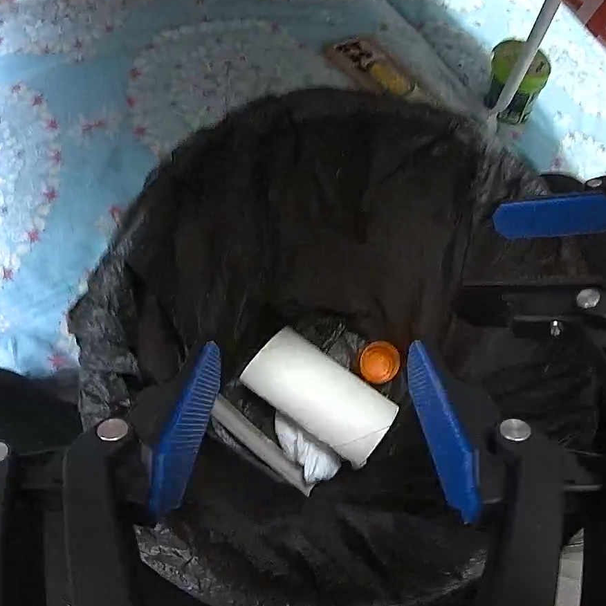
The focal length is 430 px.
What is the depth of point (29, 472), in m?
0.062
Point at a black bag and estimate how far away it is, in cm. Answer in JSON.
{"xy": [304, 198], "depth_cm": 22.5}
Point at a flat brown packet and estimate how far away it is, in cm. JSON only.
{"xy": [373, 67], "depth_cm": 46.1}
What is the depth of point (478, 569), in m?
0.129
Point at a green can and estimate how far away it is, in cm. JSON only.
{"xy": [533, 85], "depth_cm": 43.0}
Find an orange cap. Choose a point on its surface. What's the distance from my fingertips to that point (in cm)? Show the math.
Where the fingertips would meet: pixel (314, 352), depth ≈ 13.1 cm
Orange cap: pixel (378, 362), depth ≈ 30.9 cm
Ahead = object depth - fingertip depth = 30.9 - 13.1 = 17.8 cm
Right of the fingertips ≈ 4.8 cm
Down from the fingertips ≈ 5.6 cm
Straight-line distance = sqrt(ahead^2 + right^2 + down^2) = sqrt(17.8^2 + 4.8^2 + 5.6^2) = 19.3 cm
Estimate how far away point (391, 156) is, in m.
0.219
